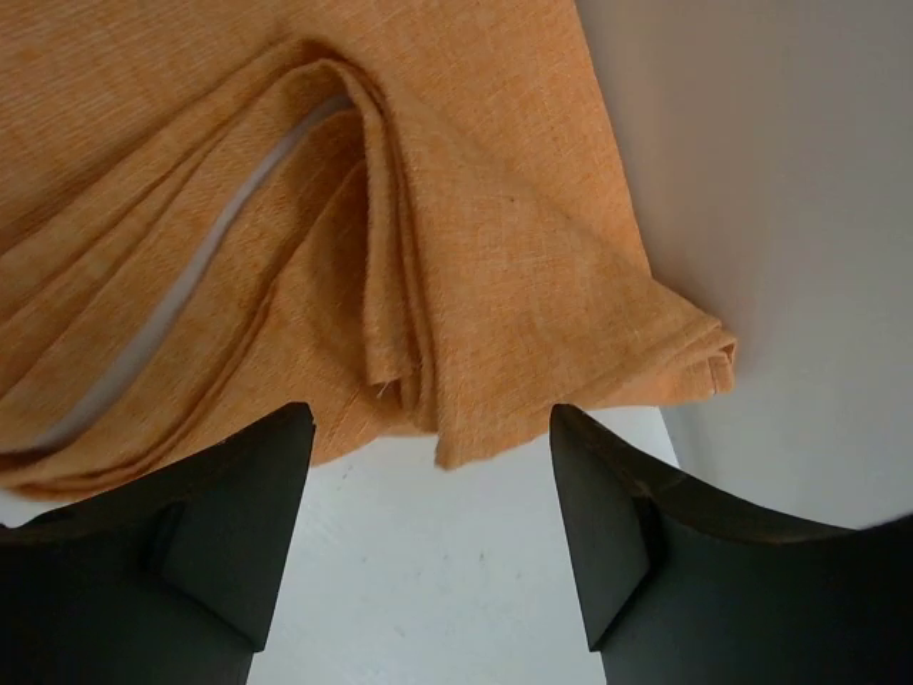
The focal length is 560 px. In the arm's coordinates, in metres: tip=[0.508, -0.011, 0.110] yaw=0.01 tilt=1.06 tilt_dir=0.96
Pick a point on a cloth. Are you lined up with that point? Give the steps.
Cloth: pixel (432, 270)
Spot straight below the gripper: (300, 383)
Error right in the picture ≈ 0.030 m
Error up in the picture ≈ 0.040 m
Picture right, in the arm's axes = (cos(yaw), sin(yaw)) = (cos(0.01), sin(0.01)) = (1.000, 0.010)
Picture up, in the arm's axes = (-sin(yaw), cos(yaw)) = (-0.010, 1.000)
Move = error right * picture right + error up * picture up = 0.030 * (1.000, 0.010) + 0.040 * (-0.010, 1.000) = (0.030, 0.040) m
Goal = tip + move = (0.508, -0.011) + (0.030, 0.040) = (0.538, 0.029) m
Distance to move = sqrt(0.030^2 + 0.040^2) = 0.050 m
Lined up (within 0.02 m)? 0.050 >= 0.02, so no
